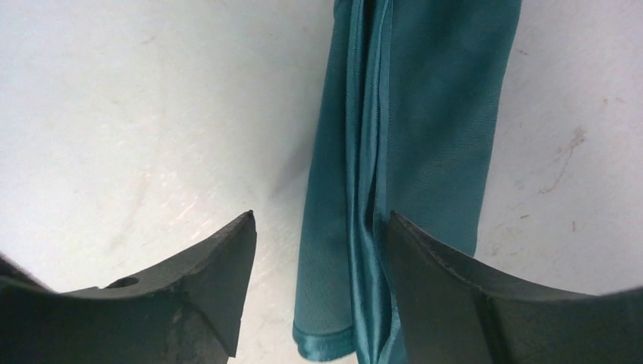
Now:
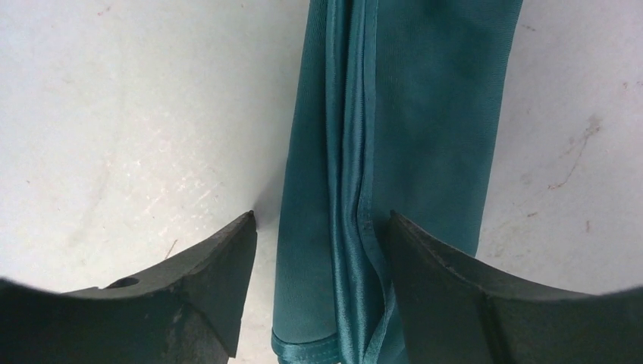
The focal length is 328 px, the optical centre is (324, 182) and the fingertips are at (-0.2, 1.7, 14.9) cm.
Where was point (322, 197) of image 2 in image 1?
[341, 204]
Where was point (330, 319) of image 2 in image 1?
[346, 313]
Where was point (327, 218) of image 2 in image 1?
[345, 222]
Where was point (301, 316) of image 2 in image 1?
[320, 310]
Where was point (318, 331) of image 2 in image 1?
[336, 323]
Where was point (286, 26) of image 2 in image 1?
[310, 51]
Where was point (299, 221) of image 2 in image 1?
[320, 224]
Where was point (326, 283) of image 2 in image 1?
[343, 281]
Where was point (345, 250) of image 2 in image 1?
[361, 252]
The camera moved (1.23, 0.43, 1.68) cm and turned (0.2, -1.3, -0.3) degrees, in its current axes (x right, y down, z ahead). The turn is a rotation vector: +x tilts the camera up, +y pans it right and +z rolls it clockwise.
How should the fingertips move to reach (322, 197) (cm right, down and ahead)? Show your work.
Match in image 1: (341, 204)
Lens distortion: small
Corrected for the turn = (341, 204) rotated by (-0.2, 1.3, 0.3) degrees = (348, 205)
Parallax in x = 348 - 322 = 26 px
Pixels from centre = 348 - 324 = 24 px
Depth = (focal length × move right - pixels from centre × move ahead) / parallax = (328 × 1.23 - 24 × 1.68) / 26 = (403.44 - 40.32) / 26 = 363.12 / 26 = 14.0 cm
Right of the camera = (x - centre x) × depth / focal length = (322 - 324) × 14.0 / 328 = -0.1 cm
Down from the camera = (y - centre y) × depth / focal length = (197 - 182) × 14.0 / 328 = 0.6 cm
Offset = (right, down, depth) - fingertips = (-0.1, 0.6, 14.0) - (-0.2, 1.7, 14.9) = (0.1, -1.1, -0.9) cm
If I closed now, would that point be between the fingertips? maybe
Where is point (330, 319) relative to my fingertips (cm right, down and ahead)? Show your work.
Match in image 1: (346, 313)
Lens distortion: small
Corrected for the turn = (346, 313) rotated by (-0.2, 1.3, 0.3) degrees = (353, 315)
Parallax in x = 353 - 330 = 23 px
Pixels from centre = 353 - 324 = 29 px
Depth = (focal length × move right - pixels from centre × move ahead) / parallax = (328 × 1.23 - 29 × 1.68) / 23 = (403.44 - 48.72) / 23 = 354.72 / 23 = 15.4 cm
Right of the camera = (x - centre x) × depth / focal length = (330 - 324) × 15.4 / 328 = 0.3 cm
Down from the camera = (y - centre y) × depth / focal length = (319 - 182) × 15.4 / 328 = 6.4 cm
Offset = (right, down, depth) - fingertips = (0.3, 6.4, 15.4) - (-0.2, 1.7, 14.9) = (0.5, 4.7, 0.5) cm
If I closed now, would that point be between the fingertips? no
